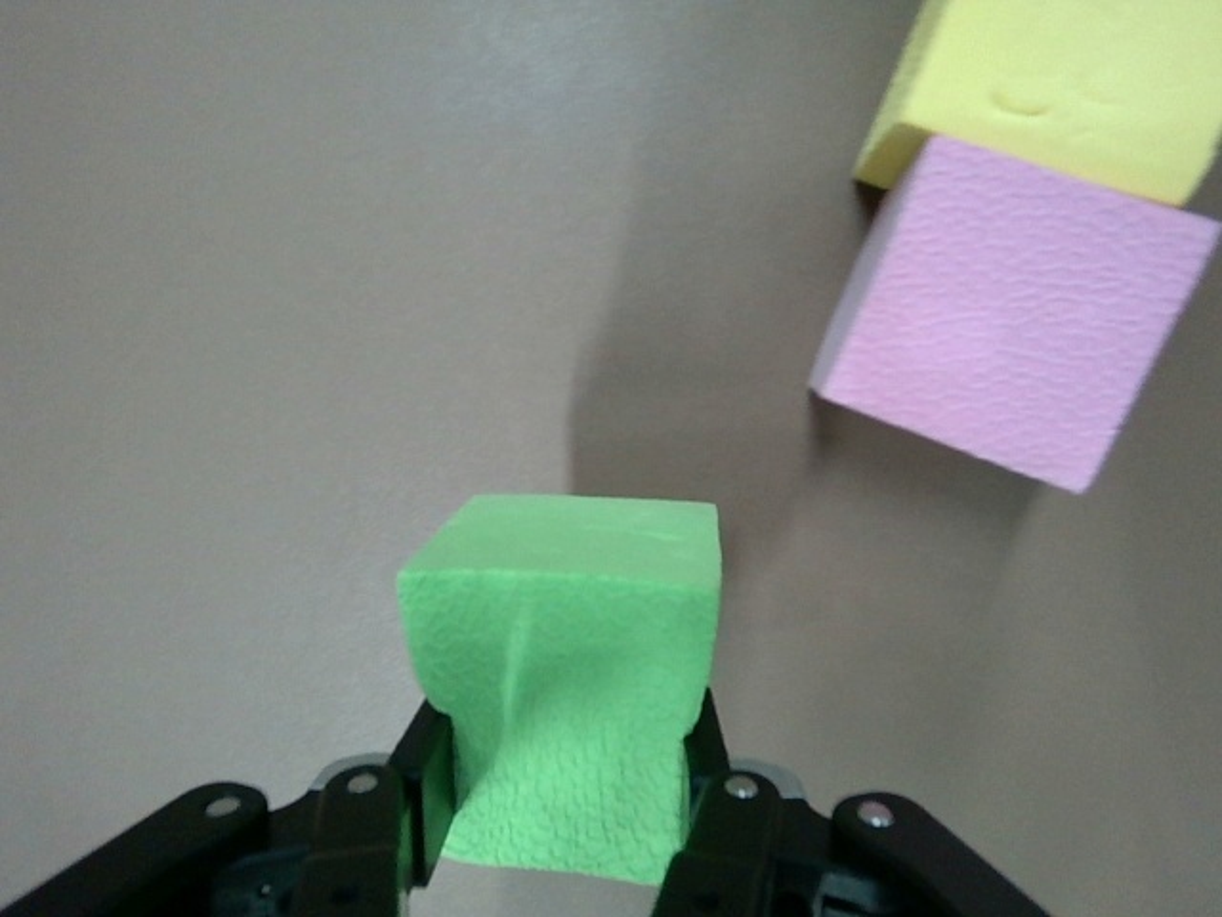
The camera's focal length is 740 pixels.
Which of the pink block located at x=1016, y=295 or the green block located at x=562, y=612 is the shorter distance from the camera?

It's the green block.

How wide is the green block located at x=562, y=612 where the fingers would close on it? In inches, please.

I'd put it at 2.1 in.

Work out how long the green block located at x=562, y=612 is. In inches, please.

My estimate is 3.0 in.

